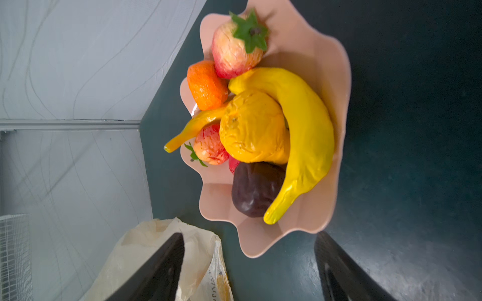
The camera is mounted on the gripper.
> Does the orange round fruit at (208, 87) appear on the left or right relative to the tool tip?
left
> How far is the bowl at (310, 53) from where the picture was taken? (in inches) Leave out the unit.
5.5
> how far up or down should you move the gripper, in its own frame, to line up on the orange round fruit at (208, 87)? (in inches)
up: 2.1
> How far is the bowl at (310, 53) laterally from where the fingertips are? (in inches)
right: 2.1
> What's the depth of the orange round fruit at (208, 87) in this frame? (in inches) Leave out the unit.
8.3
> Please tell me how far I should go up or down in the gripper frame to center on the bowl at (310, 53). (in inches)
up: 3.5
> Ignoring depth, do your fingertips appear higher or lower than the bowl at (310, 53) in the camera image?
lower
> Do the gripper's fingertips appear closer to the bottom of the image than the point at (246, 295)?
no
